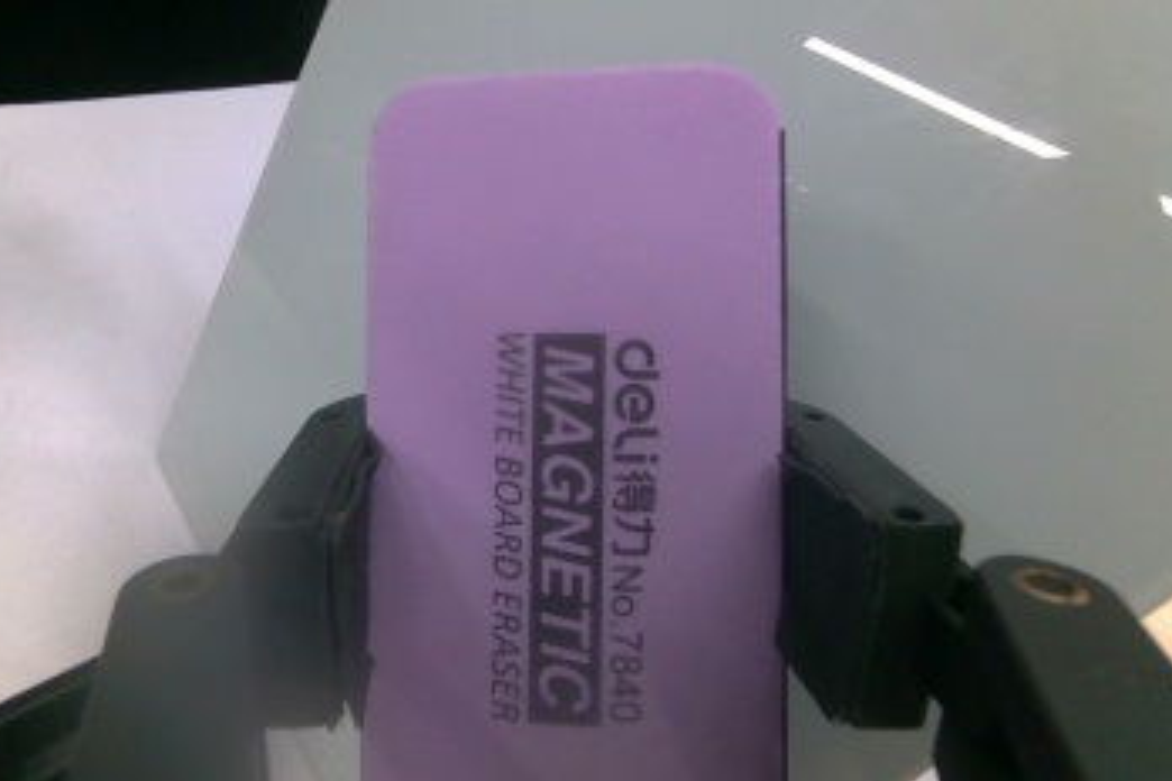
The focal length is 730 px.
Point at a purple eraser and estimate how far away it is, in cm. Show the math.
Location: (574, 190)
Edge pixels: (382, 437), (779, 437)
Size in pixels = 779 - 382 = 397 px
Physical size ≈ 4.7 cm
Distance from the camera = focal length * physical size / size in pixels = 730 * 4.7 / 397 = 8.6 cm
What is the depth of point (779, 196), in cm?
8.5
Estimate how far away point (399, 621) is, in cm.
9.0
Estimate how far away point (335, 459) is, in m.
0.085
